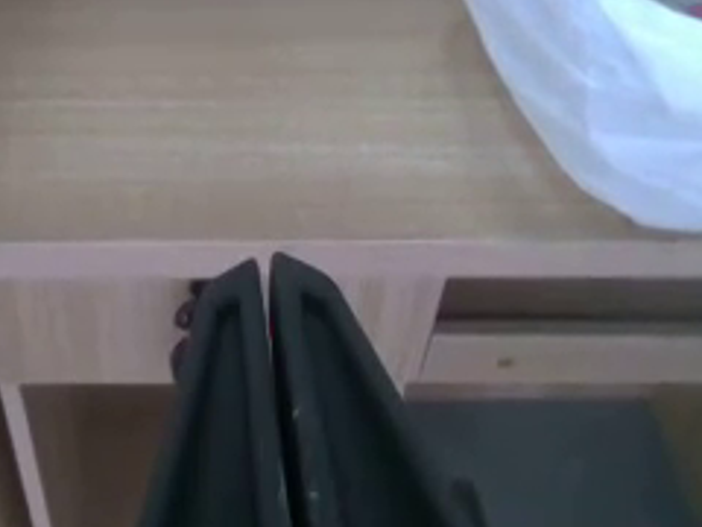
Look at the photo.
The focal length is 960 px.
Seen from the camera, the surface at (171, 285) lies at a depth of 52.0 centimeters.
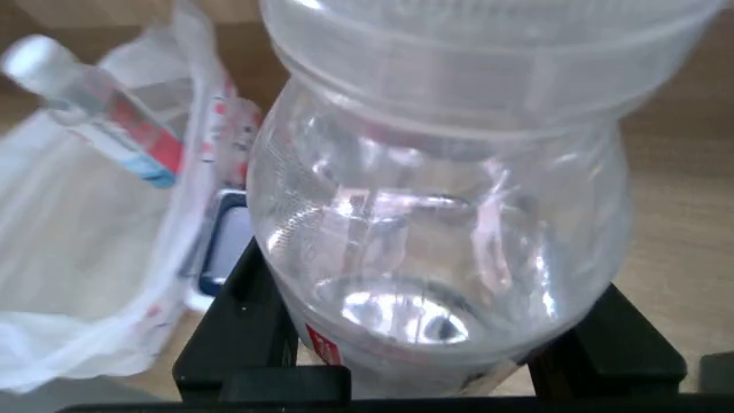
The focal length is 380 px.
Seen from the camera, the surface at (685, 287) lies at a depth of 28.3 centimeters.
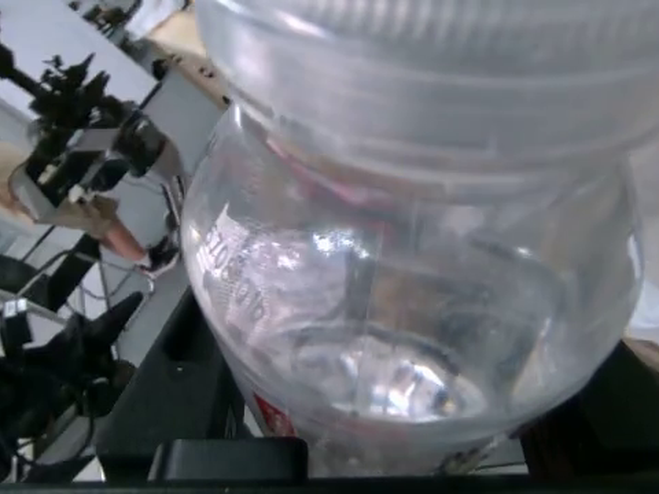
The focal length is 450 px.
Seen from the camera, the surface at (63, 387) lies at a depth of 44.3 centimeters.
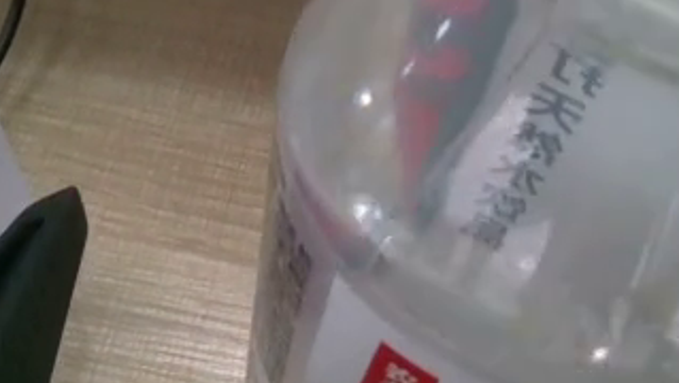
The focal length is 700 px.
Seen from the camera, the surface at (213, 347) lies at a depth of 21.3 centimeters.
